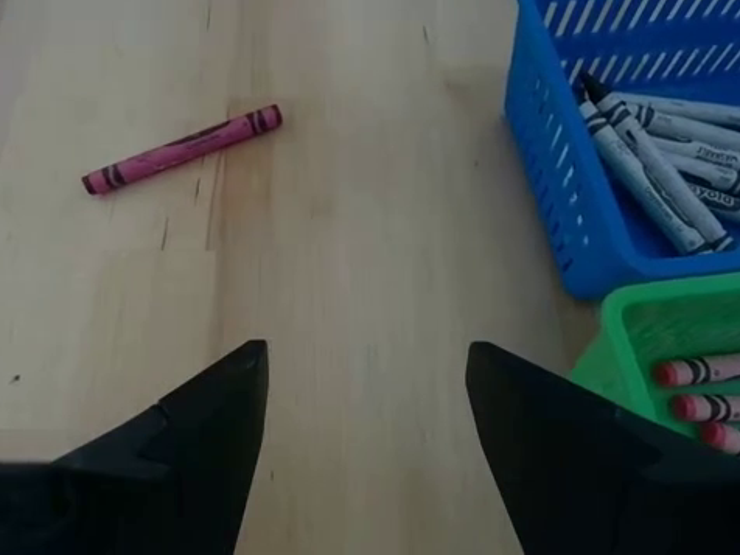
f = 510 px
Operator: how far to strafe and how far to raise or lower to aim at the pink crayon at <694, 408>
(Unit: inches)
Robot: Right by 4.1 in; down by 1.4 in
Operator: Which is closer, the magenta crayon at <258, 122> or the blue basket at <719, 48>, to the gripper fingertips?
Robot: The magenta crayon
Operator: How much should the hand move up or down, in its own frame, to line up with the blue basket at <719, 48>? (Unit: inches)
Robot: Up by 2.9 in
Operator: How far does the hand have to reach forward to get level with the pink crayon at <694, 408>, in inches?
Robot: 1.4 in
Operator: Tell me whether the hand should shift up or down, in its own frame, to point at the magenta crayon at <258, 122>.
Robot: Up
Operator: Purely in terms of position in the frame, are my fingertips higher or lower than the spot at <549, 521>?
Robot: Higher
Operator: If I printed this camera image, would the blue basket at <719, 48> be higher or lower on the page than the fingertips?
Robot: Higher
